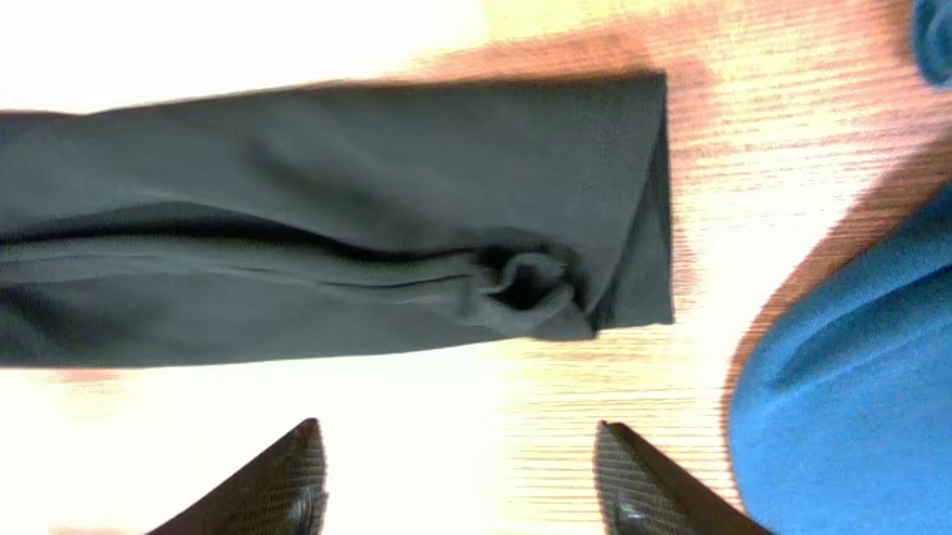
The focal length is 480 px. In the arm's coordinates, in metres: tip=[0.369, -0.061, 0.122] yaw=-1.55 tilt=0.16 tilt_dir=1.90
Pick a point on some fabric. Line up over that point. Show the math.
Fabric: pixel (345, 220)
Spot straight below the gripper: (518, 214)
Error right in the image: about -0.077 m
Error up in the image: about -0.006 m
Image right, in the arm's axes = (cos(yaw), sin(yaw)) = (cos(-1.55), sin(-1.55)) = (0.021, -1.000)
Image up, in the arm's axes = (-sin(yaw), cos(yaw)) = (1.000, 0.021)
Move = error right * image right + error up * image up = -0.077 * (0.021, -1.000) + (-0.006) * (1.000, 0.021) = (-0.008, 0.077) m
New position = tip + move = (0.369, -0.061) + (-0.008, 0.077) = (0.361, 0.016) m
Distance to move = sqrt((-0.008)^2 + 0.077^2) = 0.077 m
Lined up to begin with (within 0.02 m)? 0.077 >= 0.02, so no
